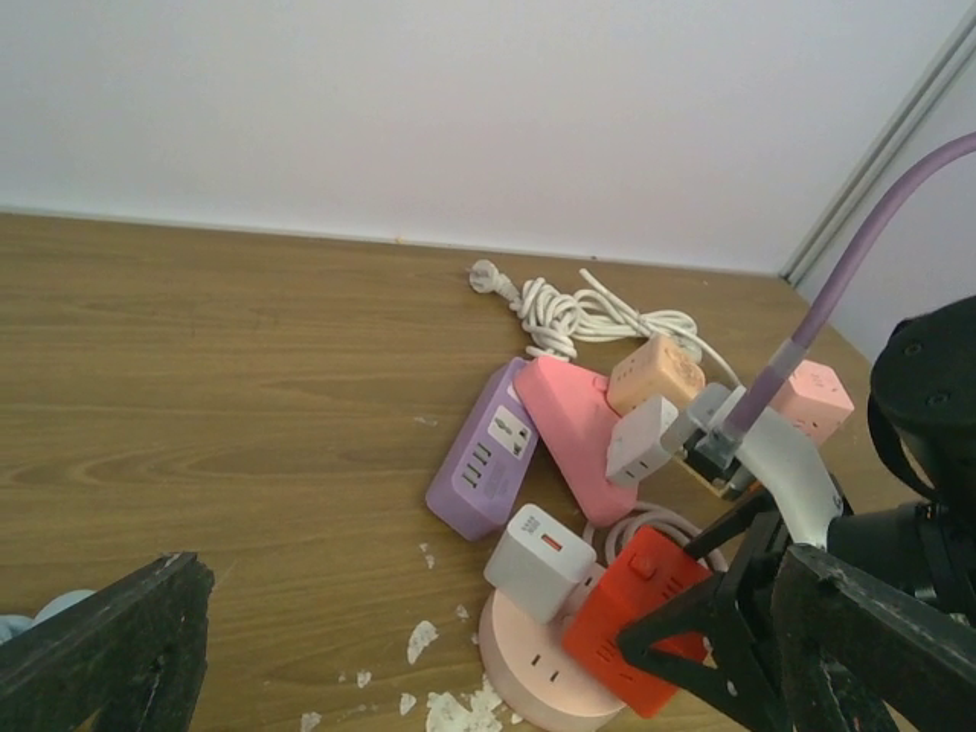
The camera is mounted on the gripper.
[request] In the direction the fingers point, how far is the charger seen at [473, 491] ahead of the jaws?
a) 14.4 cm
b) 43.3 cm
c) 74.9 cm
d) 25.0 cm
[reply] d)
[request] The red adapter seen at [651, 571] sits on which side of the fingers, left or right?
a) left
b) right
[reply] b)
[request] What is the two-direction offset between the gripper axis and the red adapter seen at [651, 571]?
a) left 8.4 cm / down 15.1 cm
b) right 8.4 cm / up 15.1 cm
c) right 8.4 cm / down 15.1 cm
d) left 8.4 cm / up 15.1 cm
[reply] c)
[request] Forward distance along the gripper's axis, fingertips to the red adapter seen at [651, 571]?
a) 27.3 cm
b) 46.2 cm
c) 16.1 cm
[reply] c)
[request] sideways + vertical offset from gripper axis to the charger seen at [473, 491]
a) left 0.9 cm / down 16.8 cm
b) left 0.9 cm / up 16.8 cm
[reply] a)
